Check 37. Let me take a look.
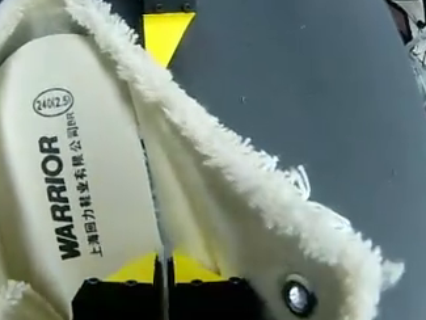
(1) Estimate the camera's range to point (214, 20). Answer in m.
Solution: 0.143
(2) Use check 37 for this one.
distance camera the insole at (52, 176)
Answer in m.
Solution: 0.093
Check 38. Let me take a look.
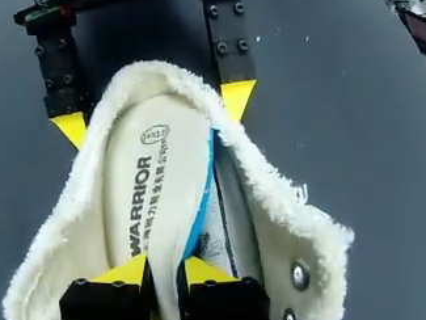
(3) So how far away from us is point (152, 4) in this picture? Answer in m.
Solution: 0.203
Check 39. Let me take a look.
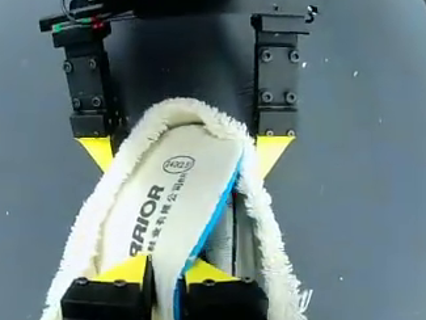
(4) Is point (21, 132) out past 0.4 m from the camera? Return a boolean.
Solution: false
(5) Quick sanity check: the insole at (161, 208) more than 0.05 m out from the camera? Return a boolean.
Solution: true
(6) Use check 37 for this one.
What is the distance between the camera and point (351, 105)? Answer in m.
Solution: 0.169
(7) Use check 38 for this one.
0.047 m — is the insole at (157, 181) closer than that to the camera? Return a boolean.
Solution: false
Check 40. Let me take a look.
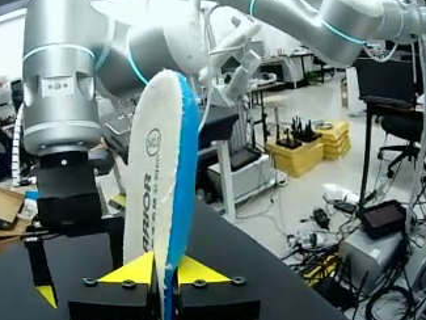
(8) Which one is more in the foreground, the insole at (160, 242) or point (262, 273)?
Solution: insole at (160, 242)
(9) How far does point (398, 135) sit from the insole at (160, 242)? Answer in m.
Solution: 2.444
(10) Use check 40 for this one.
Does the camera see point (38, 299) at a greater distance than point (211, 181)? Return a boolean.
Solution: false
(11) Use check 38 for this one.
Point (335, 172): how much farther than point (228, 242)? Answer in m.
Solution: 0.065
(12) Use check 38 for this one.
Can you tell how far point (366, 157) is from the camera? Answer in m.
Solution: 0.184
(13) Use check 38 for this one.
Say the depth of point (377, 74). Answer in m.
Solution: 0.205
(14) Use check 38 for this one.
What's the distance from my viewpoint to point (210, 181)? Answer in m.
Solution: 0.113
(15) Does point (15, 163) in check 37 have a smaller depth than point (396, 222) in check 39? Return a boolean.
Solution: true
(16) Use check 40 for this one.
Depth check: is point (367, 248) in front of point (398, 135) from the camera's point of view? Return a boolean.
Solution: true
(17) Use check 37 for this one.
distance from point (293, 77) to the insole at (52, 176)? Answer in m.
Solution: 0.136
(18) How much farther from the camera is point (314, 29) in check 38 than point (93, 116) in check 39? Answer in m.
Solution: 0.079
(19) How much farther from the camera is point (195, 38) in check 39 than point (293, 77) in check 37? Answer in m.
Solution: 0.030
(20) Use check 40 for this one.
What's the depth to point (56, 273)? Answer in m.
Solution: 0.514
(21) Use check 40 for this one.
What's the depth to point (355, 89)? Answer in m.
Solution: 3.647
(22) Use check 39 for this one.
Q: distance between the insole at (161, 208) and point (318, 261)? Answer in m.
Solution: 0.122
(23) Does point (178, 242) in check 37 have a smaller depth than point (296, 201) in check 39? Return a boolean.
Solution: true
